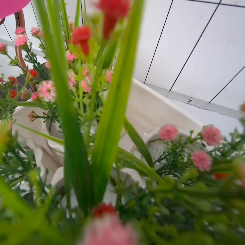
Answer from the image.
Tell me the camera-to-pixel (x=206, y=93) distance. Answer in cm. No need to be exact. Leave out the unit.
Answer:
31
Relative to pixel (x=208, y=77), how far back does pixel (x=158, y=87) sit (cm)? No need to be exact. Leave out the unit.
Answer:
4
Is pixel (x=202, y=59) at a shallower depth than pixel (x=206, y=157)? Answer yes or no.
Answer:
no
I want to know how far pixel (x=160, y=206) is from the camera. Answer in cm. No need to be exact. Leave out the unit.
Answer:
7
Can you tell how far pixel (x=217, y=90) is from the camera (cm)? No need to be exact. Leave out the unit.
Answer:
30
